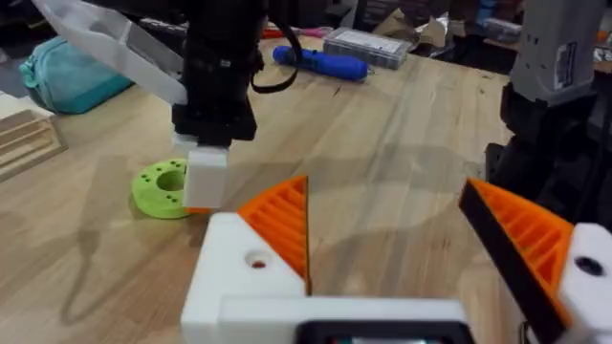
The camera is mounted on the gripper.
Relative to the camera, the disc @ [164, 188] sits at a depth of 0.410 meters.
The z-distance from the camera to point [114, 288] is 0.307 meters.
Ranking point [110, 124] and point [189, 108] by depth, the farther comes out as point [110, 124].
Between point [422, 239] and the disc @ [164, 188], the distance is 0.302 meters.
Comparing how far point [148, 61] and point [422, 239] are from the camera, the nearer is point [148, 61].
